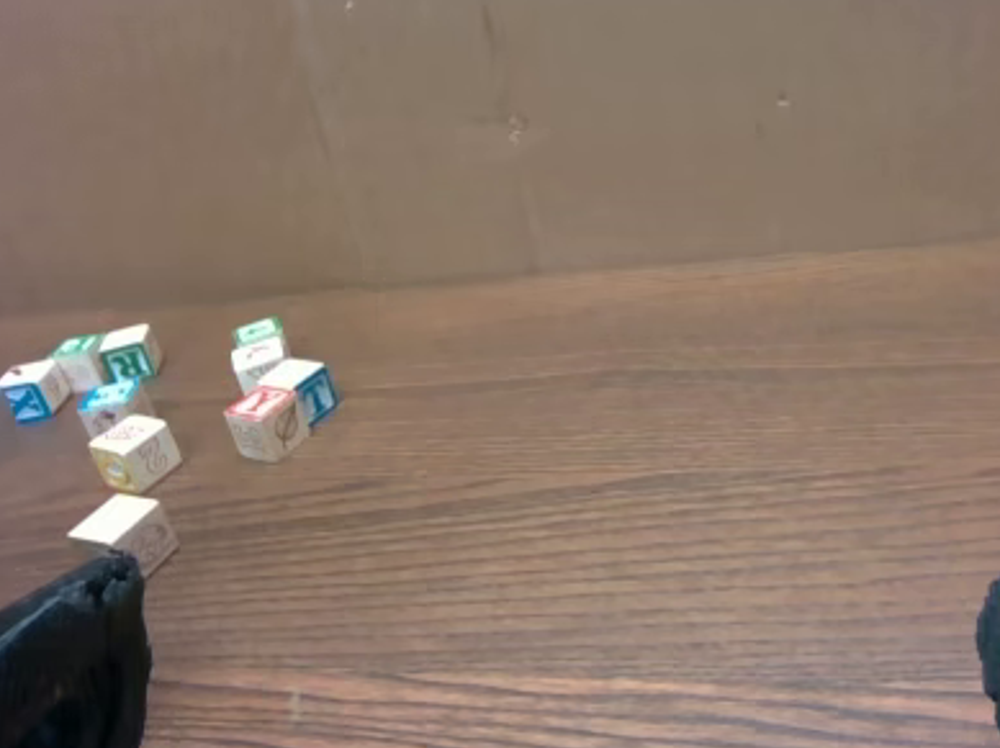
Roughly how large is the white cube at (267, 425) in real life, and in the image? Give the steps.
Actual size ~ 4.1 cm
Edges: (254, 392), (281, 459)
Apparent size = sqrt((281 - 254)**2 + (459 - 392)**2) = 72 px
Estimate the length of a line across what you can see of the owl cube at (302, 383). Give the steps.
Actual size ~ 4.3 cm
Edges: (277, 362), (333, 408)
Apparent size = sqrt((333 - 277)**2 + (408 - 362)**2) = 72 px
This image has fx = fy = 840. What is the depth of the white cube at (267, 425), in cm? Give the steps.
Depth = focal length * actual size / apparent size = 840 * 4.1 / 72 = 47.8 cm
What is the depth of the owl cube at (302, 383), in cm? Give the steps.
Depth = focal length * actual size / apparent size = 840 * 4.3 / 72 = 50.2 cm
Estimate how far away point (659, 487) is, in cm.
39.7
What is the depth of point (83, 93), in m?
0.668
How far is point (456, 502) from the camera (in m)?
0.411
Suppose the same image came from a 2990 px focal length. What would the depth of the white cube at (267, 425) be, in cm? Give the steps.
Depth = focal length * actual size / apparent size = 2990 * 4.1 / 72 = 170.3 cm
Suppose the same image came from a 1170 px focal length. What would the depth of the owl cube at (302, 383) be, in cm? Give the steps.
Depth = focal length * actual size / apparent size = 1170 * 4.3 / 72 = 69.9 cm
